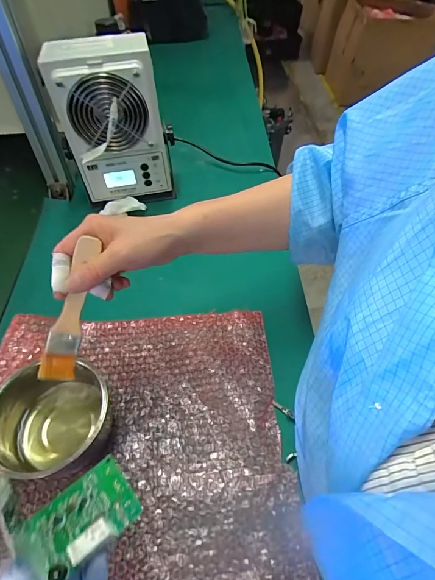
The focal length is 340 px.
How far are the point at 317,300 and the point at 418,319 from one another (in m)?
1.382

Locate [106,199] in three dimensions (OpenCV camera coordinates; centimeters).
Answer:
(-21.0, -17.1, 64.7)

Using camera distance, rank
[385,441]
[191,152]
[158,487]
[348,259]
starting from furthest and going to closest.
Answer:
[191,152]
[158,487]
[348,259]
[385,441]

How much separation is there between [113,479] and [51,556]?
0.203 ft

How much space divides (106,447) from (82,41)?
1.808 feet

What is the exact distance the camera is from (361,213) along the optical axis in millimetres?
274

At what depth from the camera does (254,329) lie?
19.10 inches

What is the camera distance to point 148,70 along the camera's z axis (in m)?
0.485

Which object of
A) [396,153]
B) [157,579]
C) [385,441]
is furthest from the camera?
[157,579]

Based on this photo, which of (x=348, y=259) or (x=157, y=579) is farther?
(x=157, y=579)

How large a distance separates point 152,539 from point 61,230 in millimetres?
531

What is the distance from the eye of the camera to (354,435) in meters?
0.191

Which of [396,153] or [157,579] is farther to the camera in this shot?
[157,579]

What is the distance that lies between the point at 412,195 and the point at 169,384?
340 mm

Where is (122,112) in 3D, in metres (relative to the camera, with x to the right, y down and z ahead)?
(-0.143, -0.267, 0.514)

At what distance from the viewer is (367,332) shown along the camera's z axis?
0.664 ft

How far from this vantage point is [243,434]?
397 millimetres

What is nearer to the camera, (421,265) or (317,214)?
(421,265)

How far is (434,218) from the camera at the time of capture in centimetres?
18.6

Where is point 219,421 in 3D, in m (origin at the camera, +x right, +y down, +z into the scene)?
(0.003, 0.157, 0.410)

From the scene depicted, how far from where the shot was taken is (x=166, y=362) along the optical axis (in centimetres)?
45.8

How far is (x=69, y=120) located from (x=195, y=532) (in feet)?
1.872

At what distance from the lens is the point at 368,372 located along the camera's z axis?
19.5cm
